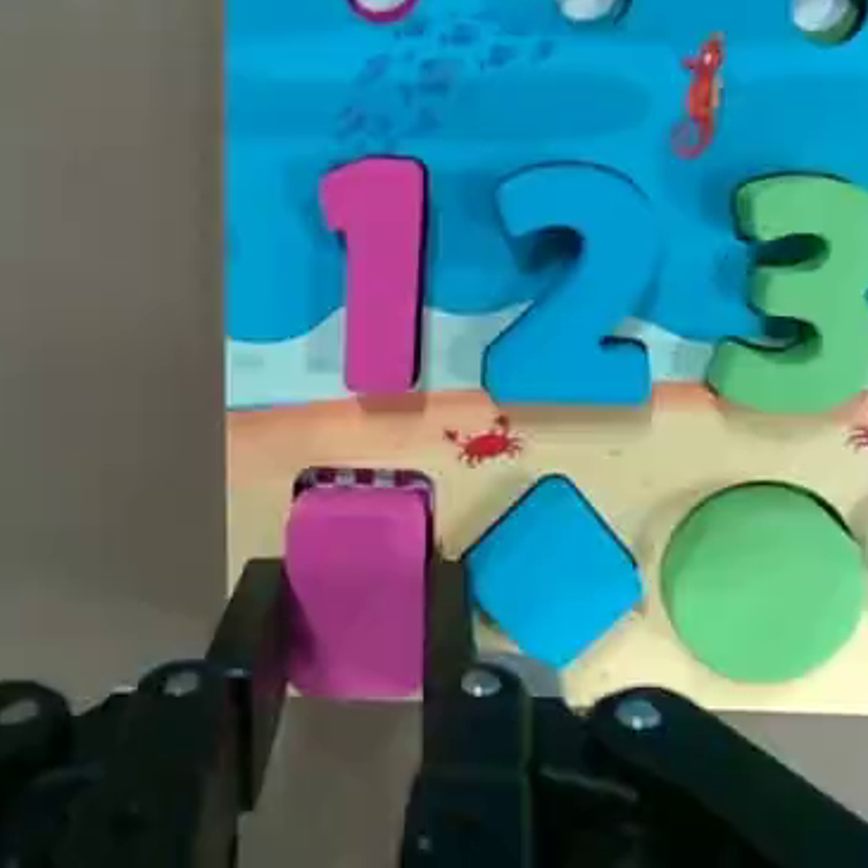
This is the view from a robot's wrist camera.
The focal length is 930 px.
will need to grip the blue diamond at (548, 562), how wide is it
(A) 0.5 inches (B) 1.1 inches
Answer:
(B)
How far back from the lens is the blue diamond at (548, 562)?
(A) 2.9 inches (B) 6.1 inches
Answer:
(B)
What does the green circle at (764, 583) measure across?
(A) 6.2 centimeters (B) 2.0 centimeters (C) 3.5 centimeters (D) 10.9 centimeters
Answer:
(C)
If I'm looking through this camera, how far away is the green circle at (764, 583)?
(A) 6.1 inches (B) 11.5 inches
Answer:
(A)
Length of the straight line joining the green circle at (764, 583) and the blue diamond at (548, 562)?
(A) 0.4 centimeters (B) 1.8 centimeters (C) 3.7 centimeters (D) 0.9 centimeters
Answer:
(C)
